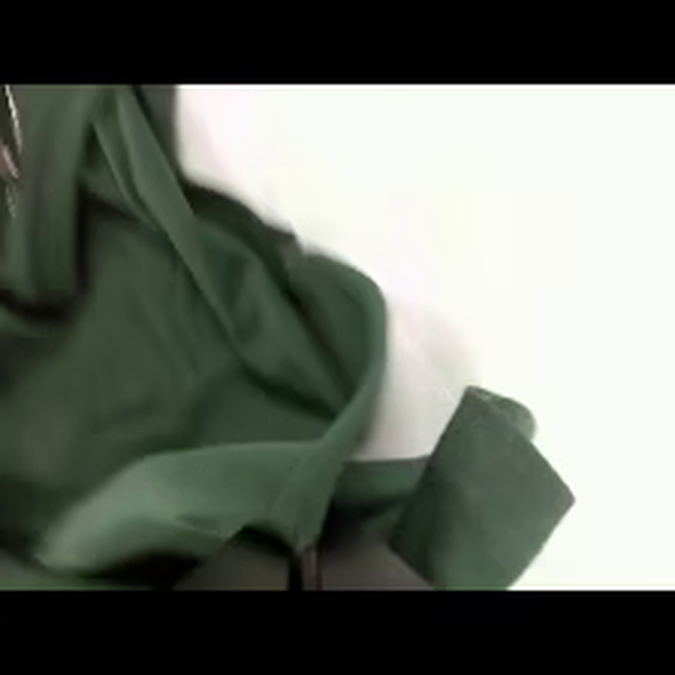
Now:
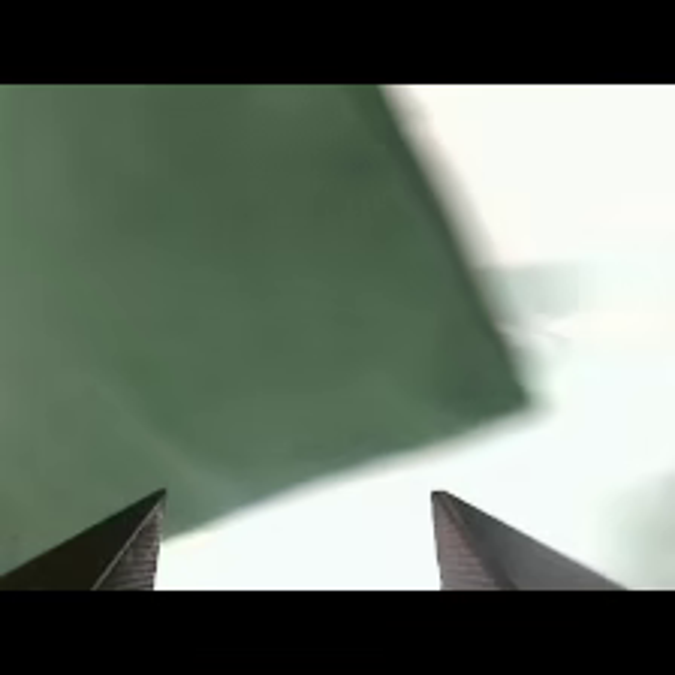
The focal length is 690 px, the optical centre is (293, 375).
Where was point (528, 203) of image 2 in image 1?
[662, 517]
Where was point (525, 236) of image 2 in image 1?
[652, 534]
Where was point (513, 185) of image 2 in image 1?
[656, 504]
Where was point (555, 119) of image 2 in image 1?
out of view
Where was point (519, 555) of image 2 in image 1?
on the gripper
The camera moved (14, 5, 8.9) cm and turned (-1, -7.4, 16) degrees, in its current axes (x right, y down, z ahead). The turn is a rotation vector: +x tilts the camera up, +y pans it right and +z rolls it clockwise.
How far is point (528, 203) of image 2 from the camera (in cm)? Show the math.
Same point in image 1: (662, 517)
Lens distortion: small
Without the rotation = (662, 517) rotated by (1, 7.4, -16) degrees = (810, 387)
Parallax in x = 810 − 528 = 282 px
Pixels from centre = 810 − 293 = 517 px
Depth = (focal length × move right − pixels from centre × move ahead) / parallax = (690 × 14 − 517 × 8.9) / 282 = (9660 − 4601.3) / 282 = 5058.7 / 282 = 17.9 cm
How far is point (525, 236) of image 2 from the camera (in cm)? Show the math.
Same point in image 1: (652, 534)
Lens distortion: small
Without the rotation = (652, 534) rotated by (1, 7.4, -16) degrees = (804, 408)
Parallax in x = 804 − 525 = 279 px
Pixels from centre = 804 − 293 = 511 px
Depth = (focal length × move right − pixels from centre × move ahead) / parallax = (690 × 14 − 511 × 8.9) / 279 = (9660 − 4547.9) / 279 = 5112.1 / 279 = 18.3 cm
